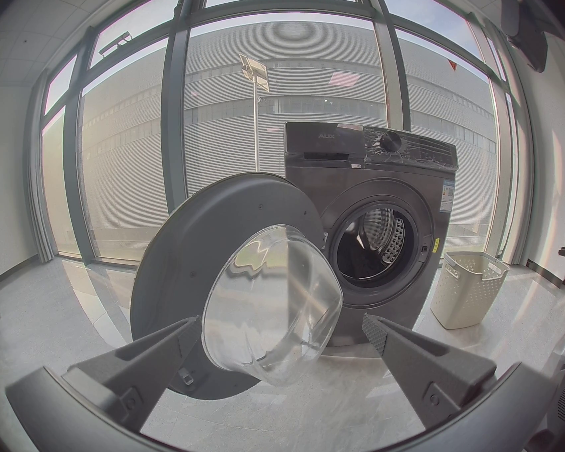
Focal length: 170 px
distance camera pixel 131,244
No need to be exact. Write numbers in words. One hundred twenty-two centimetres.
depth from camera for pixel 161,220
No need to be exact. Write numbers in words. One hundred fifteen centimetres.
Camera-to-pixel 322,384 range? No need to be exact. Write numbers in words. Forty-seven centimetres.
